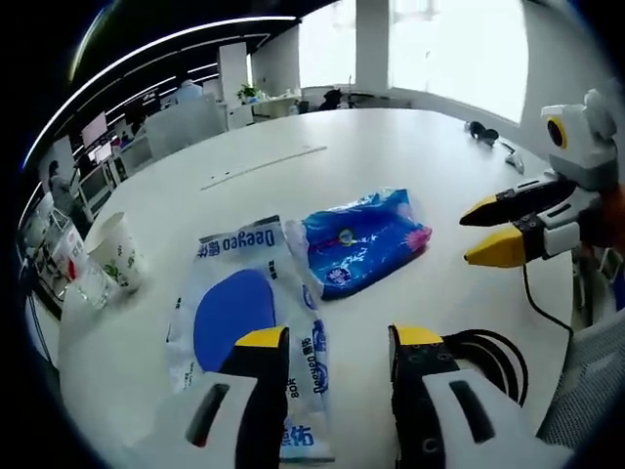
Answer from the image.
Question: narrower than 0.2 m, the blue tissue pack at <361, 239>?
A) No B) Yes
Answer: B)

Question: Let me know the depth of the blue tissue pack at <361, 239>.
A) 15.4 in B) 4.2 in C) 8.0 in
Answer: C)

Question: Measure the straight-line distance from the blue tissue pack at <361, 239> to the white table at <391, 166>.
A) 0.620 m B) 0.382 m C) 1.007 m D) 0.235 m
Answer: D)

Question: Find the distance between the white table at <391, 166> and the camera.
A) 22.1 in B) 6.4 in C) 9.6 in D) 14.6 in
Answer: D)

